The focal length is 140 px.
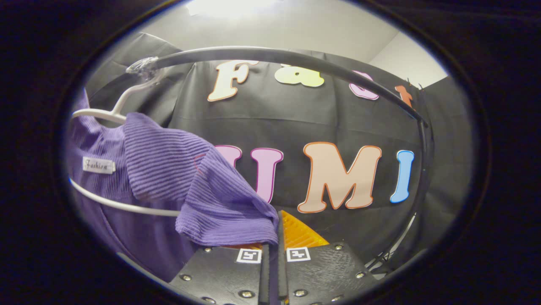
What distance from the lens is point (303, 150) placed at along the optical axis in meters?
0.467

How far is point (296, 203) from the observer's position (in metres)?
0.487

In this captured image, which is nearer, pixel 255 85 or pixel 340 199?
pixel 340 199

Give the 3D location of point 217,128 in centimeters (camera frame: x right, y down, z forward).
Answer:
(-24.2, -13.8, 56.2)

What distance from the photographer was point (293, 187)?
19.30 inches

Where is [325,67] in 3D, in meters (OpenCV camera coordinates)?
(0.059, -0.108, 0.108)

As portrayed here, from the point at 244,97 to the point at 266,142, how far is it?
0.892ft

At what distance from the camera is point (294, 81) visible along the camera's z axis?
0.540 meters

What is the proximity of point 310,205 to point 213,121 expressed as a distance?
58.7 cm

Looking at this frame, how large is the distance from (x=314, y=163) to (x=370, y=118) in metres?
0.378

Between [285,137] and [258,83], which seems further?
[258,83]

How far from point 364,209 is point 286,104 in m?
0.625

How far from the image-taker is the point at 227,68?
60.9 centimetres

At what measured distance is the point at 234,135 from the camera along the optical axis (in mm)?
545

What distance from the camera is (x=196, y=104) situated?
23.63 inches

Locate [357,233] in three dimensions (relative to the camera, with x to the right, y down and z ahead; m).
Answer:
(0.411, 0.414, 0.444)

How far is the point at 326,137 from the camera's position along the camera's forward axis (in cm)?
48.1

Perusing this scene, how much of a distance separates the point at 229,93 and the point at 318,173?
573 mm

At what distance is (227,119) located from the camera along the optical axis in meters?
0.558

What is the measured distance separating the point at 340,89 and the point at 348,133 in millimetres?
269

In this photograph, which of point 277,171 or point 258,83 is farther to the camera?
point 258,83
